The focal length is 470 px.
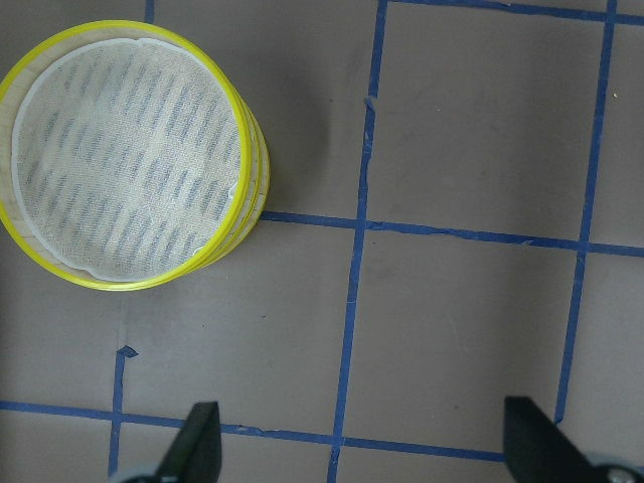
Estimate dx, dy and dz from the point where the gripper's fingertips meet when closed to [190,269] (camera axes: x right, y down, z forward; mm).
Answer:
(-119, -37, 215)

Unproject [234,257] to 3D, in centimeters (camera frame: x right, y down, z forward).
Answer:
(-9.3, 1.5, 49.3)

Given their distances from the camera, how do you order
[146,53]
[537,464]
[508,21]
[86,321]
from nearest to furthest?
[537,464]
[146,53]
[508,21]
[86,321]

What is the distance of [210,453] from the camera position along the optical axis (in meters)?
0.134

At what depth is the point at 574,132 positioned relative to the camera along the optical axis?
47.6 cm

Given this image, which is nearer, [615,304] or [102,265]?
[102,265]

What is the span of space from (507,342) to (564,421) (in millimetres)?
104

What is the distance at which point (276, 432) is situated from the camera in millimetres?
502

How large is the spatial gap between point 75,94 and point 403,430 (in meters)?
0.451

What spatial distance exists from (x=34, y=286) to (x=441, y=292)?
0.434 meters

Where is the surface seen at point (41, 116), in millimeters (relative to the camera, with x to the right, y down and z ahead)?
(-238, -108, 394)

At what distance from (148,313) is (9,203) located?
0.172 metres

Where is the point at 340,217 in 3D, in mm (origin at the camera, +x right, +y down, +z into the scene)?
(18, -26, 487)

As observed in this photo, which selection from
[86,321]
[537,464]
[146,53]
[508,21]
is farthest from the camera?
[86,321]

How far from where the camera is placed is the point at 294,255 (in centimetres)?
49.1

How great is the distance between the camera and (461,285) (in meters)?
0.488

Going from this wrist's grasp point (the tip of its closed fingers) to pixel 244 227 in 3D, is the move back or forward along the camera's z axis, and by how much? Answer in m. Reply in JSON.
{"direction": "forward", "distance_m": 0.274}

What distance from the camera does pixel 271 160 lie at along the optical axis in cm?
48.6

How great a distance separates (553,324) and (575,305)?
0.096 feet

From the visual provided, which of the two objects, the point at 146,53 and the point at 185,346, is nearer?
the point at 146,53

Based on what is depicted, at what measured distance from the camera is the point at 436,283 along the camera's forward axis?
1.602ft

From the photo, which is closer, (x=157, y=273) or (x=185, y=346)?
(x=157, y=273)

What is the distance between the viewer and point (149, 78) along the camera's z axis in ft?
1.295

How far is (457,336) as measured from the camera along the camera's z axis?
49.1 cm

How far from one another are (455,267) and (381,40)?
245mm

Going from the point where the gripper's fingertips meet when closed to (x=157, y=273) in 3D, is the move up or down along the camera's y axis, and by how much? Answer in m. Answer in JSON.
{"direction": "up", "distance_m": 0.032}

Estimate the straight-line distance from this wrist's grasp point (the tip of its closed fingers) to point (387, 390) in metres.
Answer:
0.355
